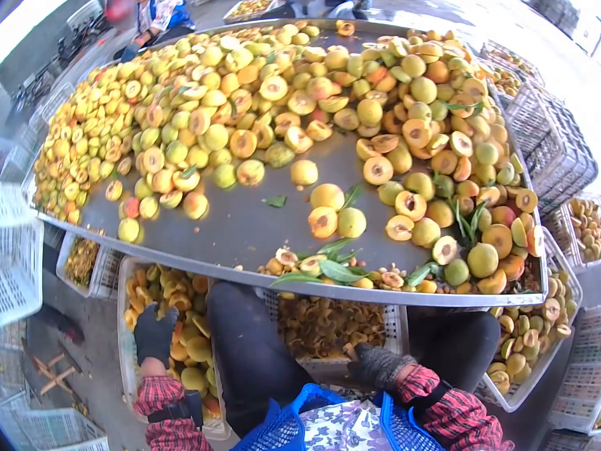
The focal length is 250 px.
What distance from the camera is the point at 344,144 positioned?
60.2cm

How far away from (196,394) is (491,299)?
1.832ft

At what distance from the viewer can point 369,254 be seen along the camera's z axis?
0.459 metres

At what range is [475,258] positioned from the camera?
1.305ft

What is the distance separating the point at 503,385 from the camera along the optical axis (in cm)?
40.4

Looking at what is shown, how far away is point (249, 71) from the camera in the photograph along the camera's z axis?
1.820ft

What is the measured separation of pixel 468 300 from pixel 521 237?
0.610 ft

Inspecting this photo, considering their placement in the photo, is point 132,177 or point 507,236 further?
point 132,177

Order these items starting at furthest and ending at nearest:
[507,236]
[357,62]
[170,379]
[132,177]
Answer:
[132,177], [357,62], [507,236], [170,379]

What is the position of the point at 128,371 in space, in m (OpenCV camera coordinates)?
(-0.534, 0.441, 0.524)

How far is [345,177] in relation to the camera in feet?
2.008

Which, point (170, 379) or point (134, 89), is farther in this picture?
point (134, 89)

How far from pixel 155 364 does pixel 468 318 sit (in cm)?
56.3

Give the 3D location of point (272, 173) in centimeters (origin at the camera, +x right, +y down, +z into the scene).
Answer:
(-6.3, -11.7, 55.6)

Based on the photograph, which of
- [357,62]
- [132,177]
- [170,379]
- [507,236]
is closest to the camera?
[170,379]

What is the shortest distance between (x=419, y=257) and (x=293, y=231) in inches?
10.06

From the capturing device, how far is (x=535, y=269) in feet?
1.194

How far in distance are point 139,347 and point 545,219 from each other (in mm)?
1411

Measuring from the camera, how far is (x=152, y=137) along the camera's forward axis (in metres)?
0.553

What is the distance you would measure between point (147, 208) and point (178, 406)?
44.7cm

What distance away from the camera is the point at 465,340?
1.196ft

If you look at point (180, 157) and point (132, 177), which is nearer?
point (180, 157)

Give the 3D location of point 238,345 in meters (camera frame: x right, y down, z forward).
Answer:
(-0.106, 0.200, 0.376)
